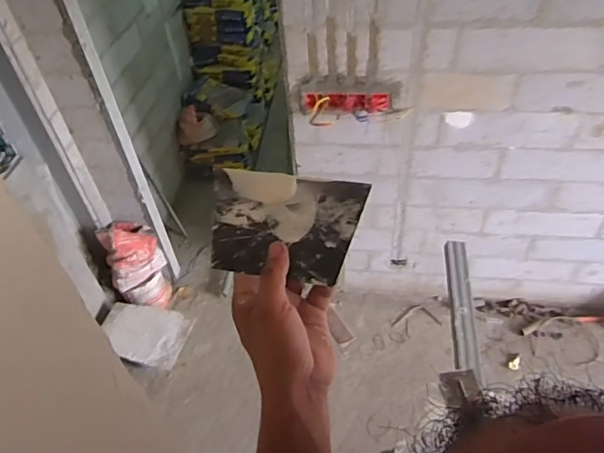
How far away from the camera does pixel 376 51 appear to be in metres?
2.25

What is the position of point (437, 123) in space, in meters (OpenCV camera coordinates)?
(0.682, -0.518, 2.521)

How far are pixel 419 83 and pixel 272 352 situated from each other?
7.095 feet

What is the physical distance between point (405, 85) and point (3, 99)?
6.634 ft

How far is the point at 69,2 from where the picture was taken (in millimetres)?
2247

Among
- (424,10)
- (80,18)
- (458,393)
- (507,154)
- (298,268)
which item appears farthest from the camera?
(507,154)

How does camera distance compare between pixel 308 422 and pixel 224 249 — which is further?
pixel 224 249

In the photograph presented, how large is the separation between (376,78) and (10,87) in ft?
6.02

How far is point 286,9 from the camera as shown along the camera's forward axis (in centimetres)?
214.7

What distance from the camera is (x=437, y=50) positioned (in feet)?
7.21

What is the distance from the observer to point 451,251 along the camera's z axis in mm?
2236

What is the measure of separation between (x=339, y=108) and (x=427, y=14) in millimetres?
599

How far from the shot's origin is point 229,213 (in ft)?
1.53

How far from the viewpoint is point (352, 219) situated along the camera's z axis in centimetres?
44.6

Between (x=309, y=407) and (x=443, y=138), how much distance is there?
93.98 inches

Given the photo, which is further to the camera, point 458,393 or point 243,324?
point 458,393

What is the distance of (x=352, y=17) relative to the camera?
7.040 ft

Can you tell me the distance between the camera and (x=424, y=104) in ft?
7.97

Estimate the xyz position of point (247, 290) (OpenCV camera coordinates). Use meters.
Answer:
(-0.049, 0.057, 0.437)

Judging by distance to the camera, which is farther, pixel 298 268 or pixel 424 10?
pixel 424 10

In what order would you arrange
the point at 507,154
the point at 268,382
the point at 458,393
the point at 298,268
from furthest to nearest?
the point at 507,154 → the point at 458,393 → the point at 298,268 → the point at 268,382

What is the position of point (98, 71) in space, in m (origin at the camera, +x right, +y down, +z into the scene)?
(-1.058, -0.802, 2.538)

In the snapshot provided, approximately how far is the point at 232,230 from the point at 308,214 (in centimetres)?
7.3
